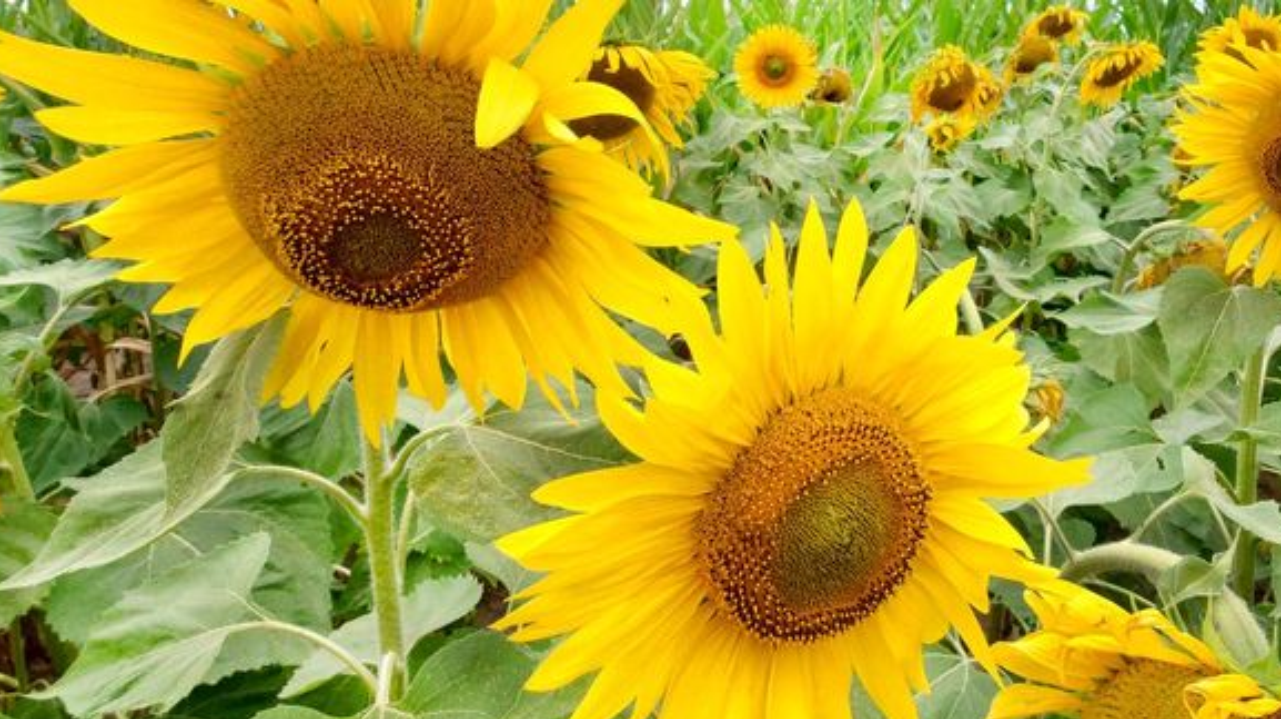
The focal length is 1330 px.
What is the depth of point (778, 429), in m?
0.496
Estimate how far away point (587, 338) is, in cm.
49.4
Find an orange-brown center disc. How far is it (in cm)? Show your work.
Position in the image: (380, 180)
Endpoints: (229, 112), (540, 251)
Span in the image = √((540 − 229)² + (251 − 112)²) = 341 px
Physical span ≈ 11.5 cm
Distance = focal length × physical span ÷ span in the image = 1330 × 11.5 ÷ 341 = 44.9 cm
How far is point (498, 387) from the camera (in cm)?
49.6
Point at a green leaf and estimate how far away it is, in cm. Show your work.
Position in the image: (505, 469)
Endpoints: (418, 502), (607, 433)
Span in the image = √((607 − 418)² + (502 − 433)²) = 201 px
Physical span ≈ 7.5 cm
Distance = focal length × physical span ÷ span in the image = 1330 × 7.5 ÷ 201 = 49.6 cm
